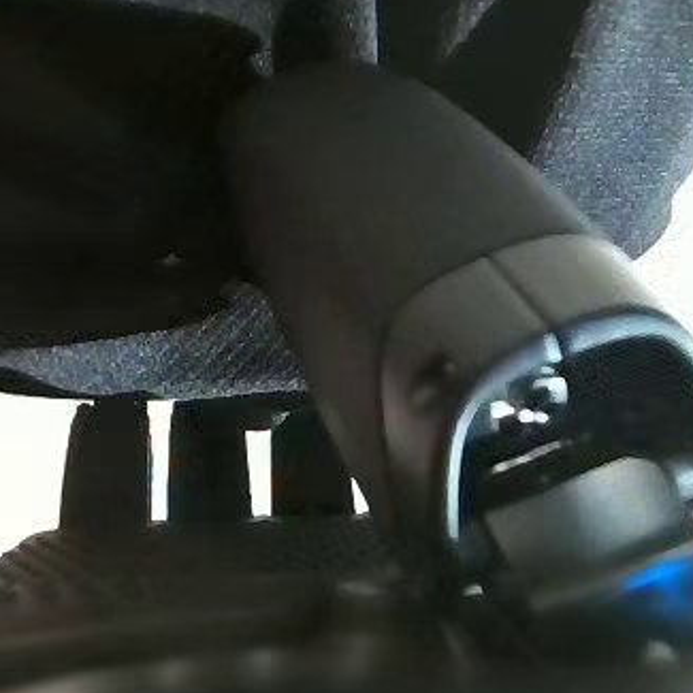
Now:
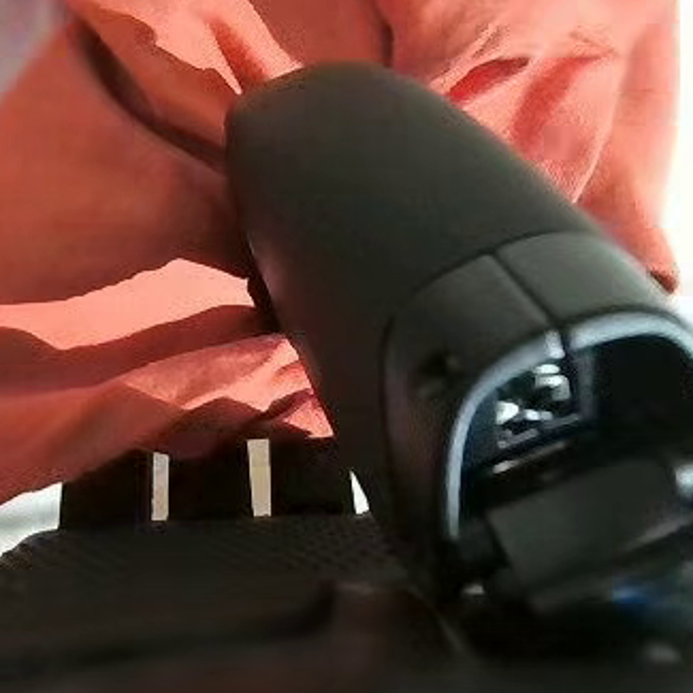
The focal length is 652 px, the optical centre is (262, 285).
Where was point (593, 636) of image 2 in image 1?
on the gripper
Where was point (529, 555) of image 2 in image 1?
on the gripper
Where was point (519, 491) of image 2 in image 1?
on the gripper
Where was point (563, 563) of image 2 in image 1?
on the gripper
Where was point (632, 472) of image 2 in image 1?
on the gripper
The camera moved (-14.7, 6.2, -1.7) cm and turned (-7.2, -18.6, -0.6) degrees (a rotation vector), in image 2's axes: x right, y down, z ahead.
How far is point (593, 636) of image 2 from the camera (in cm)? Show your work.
In image 1: it moves with the camera, so can't triangulate
Depth: about 5.0 cm
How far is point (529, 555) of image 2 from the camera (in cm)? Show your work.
In image 1: it moves with the camera, so can't triangulate
Depth: about 5.0 cm
